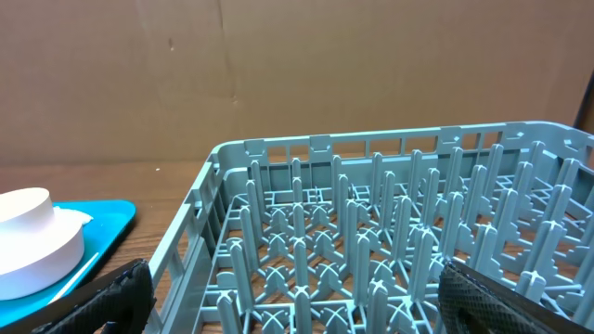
Query: What is the distance between the camera and the white bowl at 33,243?
[A] 0.60 meters
[B] 0.32 meters
Result: [B]
Query: Estimate how far from the lens pixel 552,80 is.
[A] 0.38 meters
[B] 0.57 meters
Result: [B]
Query: 0.2 meters: is pixel 279,91 farther than that from the camera?
[A] Yes
[B] No
Result: [A]
Query: Compared with pixel 272,269, is pixel 337,116 farther from the camera?
[A] No
[B] Yes
Result: [B]
Query: Looking at this photo, what's the depth of pixel 207,296?
[A] 0.30 meters
[B] 0.15 meters
Result: [A]
